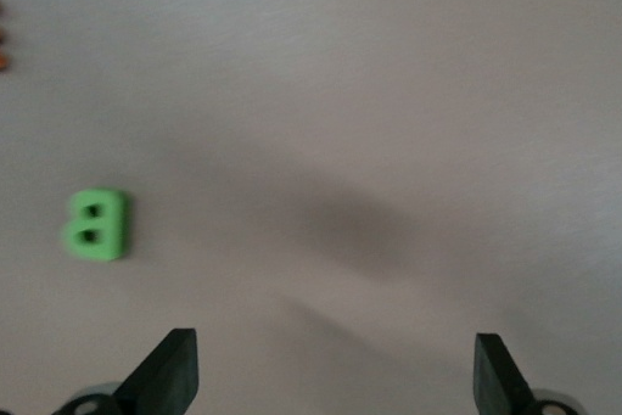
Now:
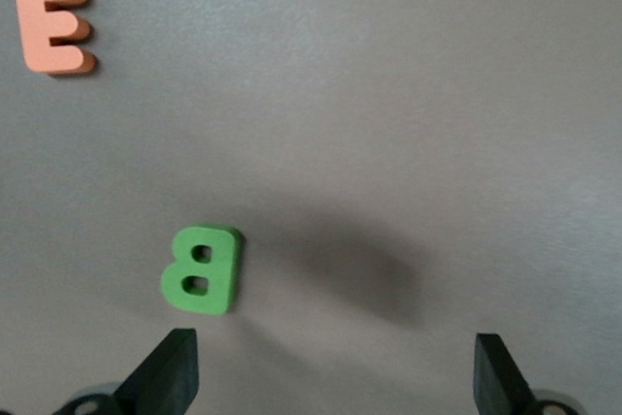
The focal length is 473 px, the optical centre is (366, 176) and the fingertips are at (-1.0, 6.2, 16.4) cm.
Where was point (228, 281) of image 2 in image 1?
[118, 234]
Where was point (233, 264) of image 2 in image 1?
[121, 220]
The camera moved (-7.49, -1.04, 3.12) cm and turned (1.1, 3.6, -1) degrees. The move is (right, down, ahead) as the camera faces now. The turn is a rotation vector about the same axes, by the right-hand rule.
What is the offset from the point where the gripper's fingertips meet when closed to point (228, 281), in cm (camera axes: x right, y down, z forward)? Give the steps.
Match in image 1: (118, 234)
Lens distortion: small
Without the rotation = (118, 234) rotated by (-1.1, -3.6, 1) degrees = (77, 241)
Parallax in x = 77 − 228 = -151 px
Pixels from centre = 77 − 366 = -289 px
Depth = (focal length × move right − pixels from centre × move ahead) / parallax = (473 × (-7.49) − (-289) × 3.12) / (-151) = (-3542.77 − (-901.68)) / (-151) = -2641.09 / (-151) = 17.5 cm
Right of the camera = (x − centre x) × depth / focal length = (228 − 366) × 17.5 / 473 = -5.1 cm
Down from the camera = (y − centre y) × depth / focal length = (281 − 176) × 17.5 / 473 = 3.9 cm
From the fingertips = (right, down, depth) − fingertips = (-5.1, 3.9, 17.5) − (-1.0, 6.2, 16.4) = (-4.1, -2.3, 1.1) cm
Between the fingers? no
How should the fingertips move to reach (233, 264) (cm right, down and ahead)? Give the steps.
Match in image 1: (121, 220)
Lens distortion: small
Without the rotation = (121, 220) rotated by (-1.1, -3.6, 1) degrees = (81, 226)
Parallax in x = 81 − 233 = -152 px
Pixels from centre = 81 − 366 = -285 px
Depth = (focal length × move right − pixels from centre × move ahead) / parallax = (473 × (-7.49) − (-285) × 3.12) / (-152) = (-3542.77 − (-889.2)) / (-152) = -2653.57 / (-152) = 17.5 cm
Right of the camera = (x − centre x) × depth / focal length = (233 − 366) × 17.5 / 473 = -4.9 cm
Down from the camera = (y − centre y) × depth / focal length = (264 − 176) × 17.5 / 473 = 3.3 cm
From the fingertips = (right, down, depth) − fingertips = (-4.9, 3.3, 17.5) − (-1.0, 6.2, 16.4) = (-3.9, -2.9, 1.1) cm
Between the fingers? no
